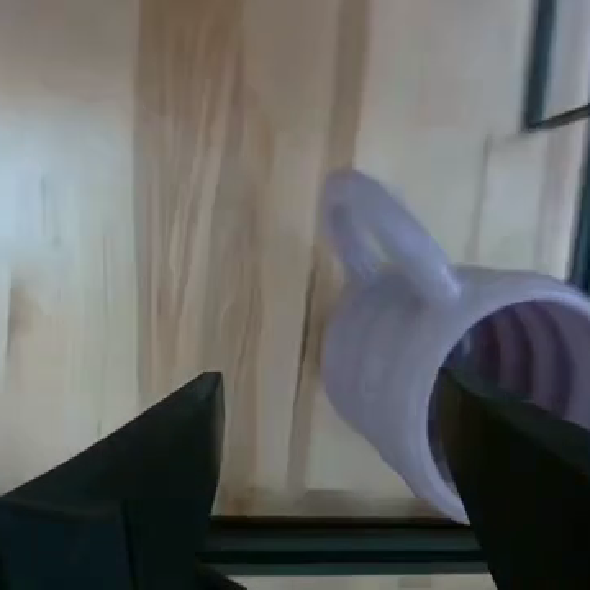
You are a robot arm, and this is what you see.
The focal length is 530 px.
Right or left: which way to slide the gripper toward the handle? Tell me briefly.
I'm going with right.
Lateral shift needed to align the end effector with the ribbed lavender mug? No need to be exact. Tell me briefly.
For the ribbed lavender mug: 4cm right.
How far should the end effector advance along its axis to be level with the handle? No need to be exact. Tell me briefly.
Around 8cm to go.
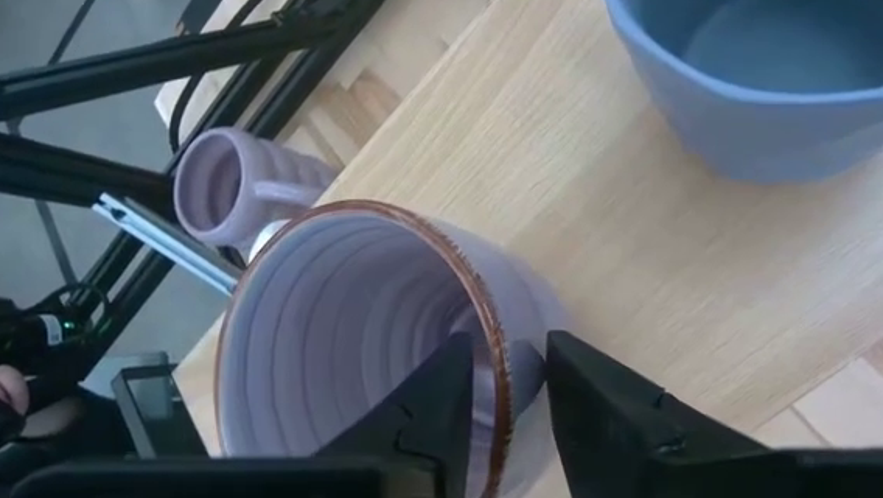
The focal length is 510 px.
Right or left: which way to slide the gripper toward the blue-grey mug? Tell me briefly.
I'm going with right.
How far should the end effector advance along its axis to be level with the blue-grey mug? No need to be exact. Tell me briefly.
Around 9cm to go.
